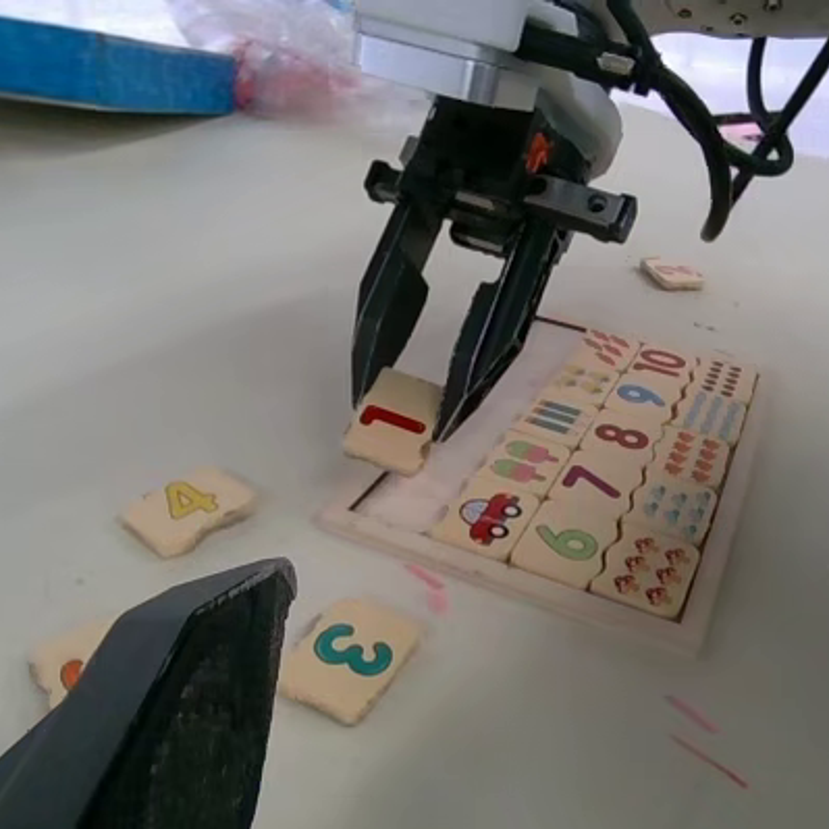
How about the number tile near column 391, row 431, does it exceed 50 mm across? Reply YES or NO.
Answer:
NO
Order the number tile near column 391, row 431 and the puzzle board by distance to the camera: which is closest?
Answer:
the number tile
